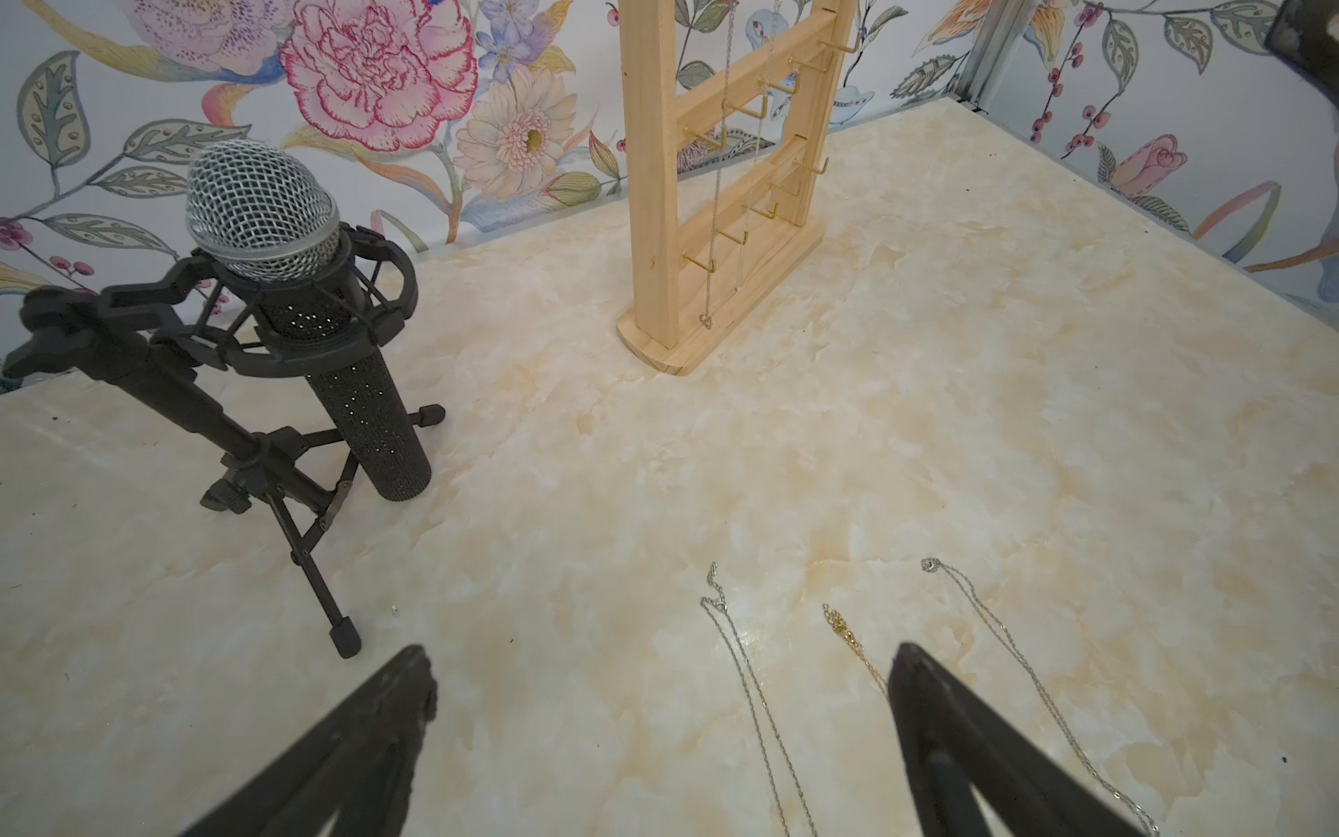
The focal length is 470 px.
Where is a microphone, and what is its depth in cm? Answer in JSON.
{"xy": [262, 216], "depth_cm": 18.9}
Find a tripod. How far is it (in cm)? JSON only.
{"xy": [164, 376], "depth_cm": 21.9}
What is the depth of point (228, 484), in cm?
27.0
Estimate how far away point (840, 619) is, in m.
0.301
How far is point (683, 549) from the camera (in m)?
0.327
